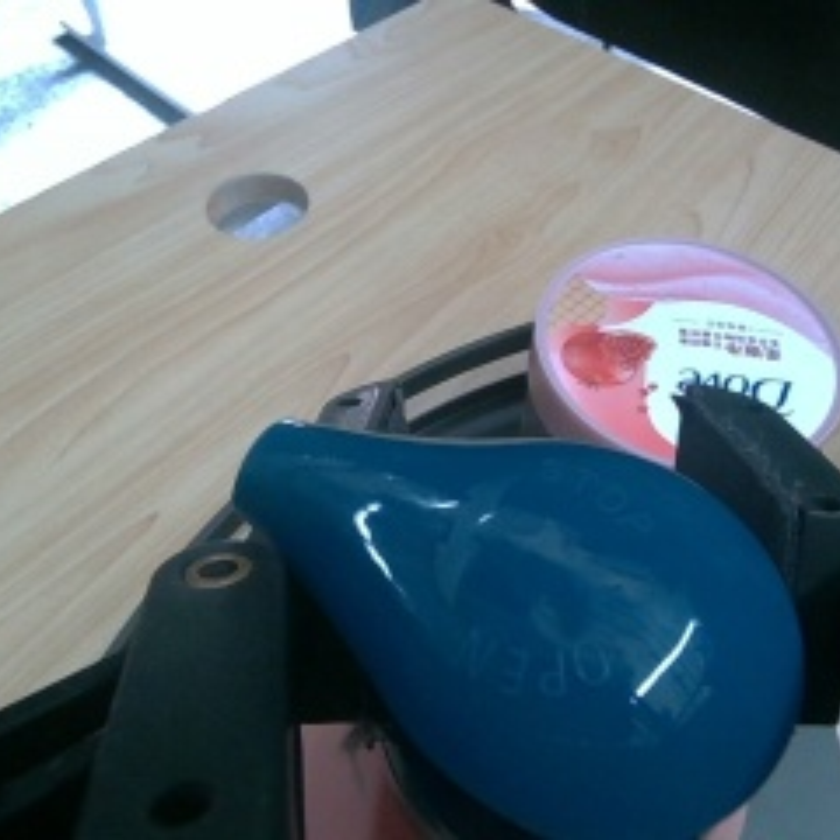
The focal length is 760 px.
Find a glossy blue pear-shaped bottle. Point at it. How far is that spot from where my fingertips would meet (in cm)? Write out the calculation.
Where the fingertips would meet: pixel (537, 471), depth ≈ 11.4 cm
Glossy blue pear-shaped bottle: pixel (551, 596), depth ≈ 7.1 cm
Ahead = object depth - fingertip depth = 7.1 - 11.4 = -4.3 cm
Right of the fingertips ≈ -0.2 cm
Down from the fingertips ≈ 0.9 cm
Distance = √(ahead² + right² + down²) = √((-4.3)² + (-0.2)² + 0.9²) = 4.4 cm
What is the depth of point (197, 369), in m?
0.309
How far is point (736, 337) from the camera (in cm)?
23.5
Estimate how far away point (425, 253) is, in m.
0.357
